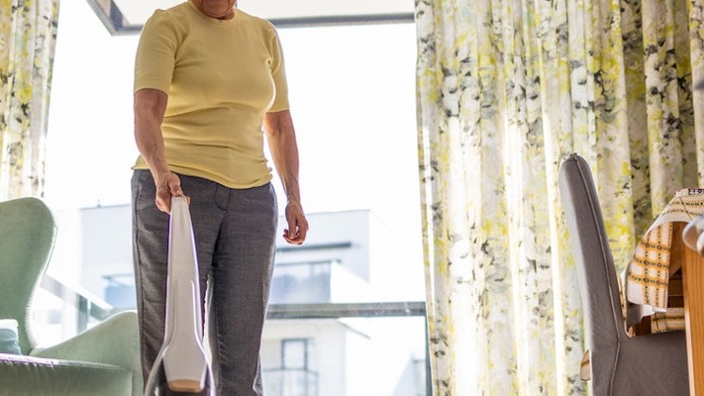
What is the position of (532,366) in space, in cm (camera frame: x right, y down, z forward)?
(56, 53, 355)

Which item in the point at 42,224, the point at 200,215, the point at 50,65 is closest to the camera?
the point at 200,215

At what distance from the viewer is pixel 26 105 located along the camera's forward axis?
386 cm

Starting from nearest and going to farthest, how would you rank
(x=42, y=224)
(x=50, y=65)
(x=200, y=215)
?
(x=200, y=215)
(x=42, y=224)
(x=50, y=65)

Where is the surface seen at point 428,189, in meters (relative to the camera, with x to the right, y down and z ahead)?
(0.25, -0.03, 3.73)

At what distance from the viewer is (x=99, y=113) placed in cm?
429

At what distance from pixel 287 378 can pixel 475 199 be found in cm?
98

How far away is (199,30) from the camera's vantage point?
2.31m

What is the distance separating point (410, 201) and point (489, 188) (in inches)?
22.4

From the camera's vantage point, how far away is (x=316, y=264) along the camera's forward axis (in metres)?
4.17

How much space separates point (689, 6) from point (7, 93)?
230cm

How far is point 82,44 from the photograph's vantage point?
4.35 metres

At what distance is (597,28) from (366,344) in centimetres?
136

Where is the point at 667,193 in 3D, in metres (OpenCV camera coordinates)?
(1.01, -0.01, 3.64)

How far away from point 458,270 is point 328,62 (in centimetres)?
109

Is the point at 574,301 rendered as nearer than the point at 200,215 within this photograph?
No

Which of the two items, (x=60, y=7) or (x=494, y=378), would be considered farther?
(x=60, y=7)

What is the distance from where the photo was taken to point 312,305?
4.11 m

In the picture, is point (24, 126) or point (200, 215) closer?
point (200, 215)

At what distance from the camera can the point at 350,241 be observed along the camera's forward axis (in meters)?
4.19

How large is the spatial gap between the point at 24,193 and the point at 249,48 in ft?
5.59

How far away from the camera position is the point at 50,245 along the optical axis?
331 cm

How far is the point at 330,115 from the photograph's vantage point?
4292 millimetres
